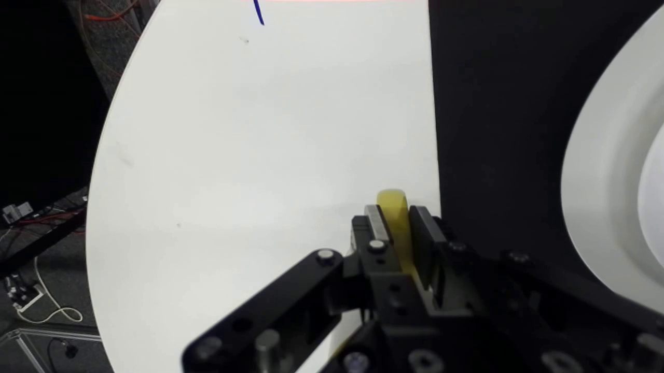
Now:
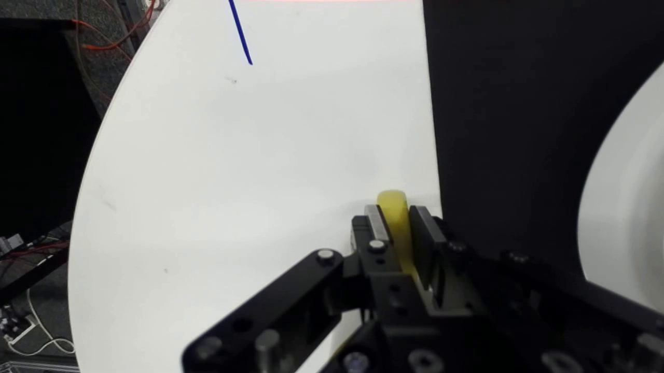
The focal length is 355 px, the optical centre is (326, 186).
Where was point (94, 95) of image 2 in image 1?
[98, 67]
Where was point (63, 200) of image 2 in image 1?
[70, 170]
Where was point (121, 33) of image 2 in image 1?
[124, 4]
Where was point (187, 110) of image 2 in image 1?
[201, 71]
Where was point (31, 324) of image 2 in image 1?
[39, 293]
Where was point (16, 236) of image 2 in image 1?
[26, 204]
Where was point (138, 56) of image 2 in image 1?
[156, 17]
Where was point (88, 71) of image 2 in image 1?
[91, 42]
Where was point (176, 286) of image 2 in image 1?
[188, 242]
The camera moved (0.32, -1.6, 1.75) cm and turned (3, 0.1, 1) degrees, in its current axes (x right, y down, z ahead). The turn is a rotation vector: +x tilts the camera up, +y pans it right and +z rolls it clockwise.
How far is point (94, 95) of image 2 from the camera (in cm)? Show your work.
Match in image 1: (98, 67)
Lens distortion: small
With the camera's turn undone = (98, 67) rotated by (-3, -0.1, -1) degrees = (99, 91)
Parallax in x = 99 - 94 = 5 px, too small to triangulate
Depth ≈ 106.3 cm
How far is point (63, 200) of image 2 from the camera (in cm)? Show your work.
Match in image 1: (70, 170)
Lens distortion: small
With the camera's turn undone = (70, 170) rotated by (-3, -0.1, -1) degrees = (69, 193)
Parallax in y = 193 - 200 = -7 px, too small to triangulate
Depth ≈ 93.8 cm
